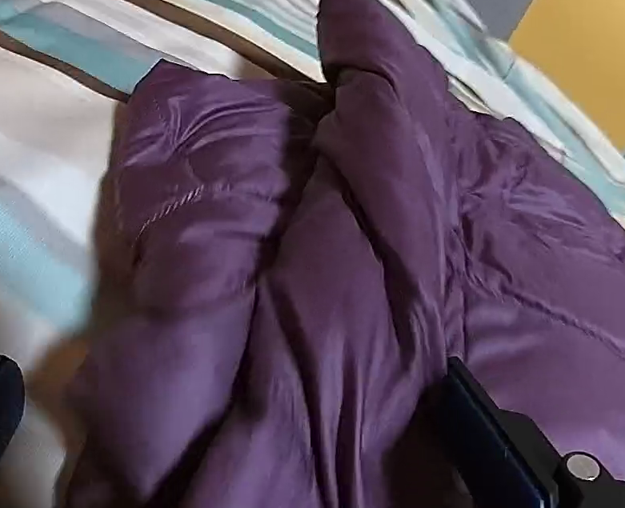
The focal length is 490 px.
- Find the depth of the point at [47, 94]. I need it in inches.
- 6.4 inches.
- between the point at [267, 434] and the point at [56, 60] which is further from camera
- The point at [56, 60].
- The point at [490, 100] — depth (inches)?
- 20.4 inches.
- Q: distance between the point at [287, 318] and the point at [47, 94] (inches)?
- 5.2 inches.
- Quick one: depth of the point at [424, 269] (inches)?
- 4.5 inches.
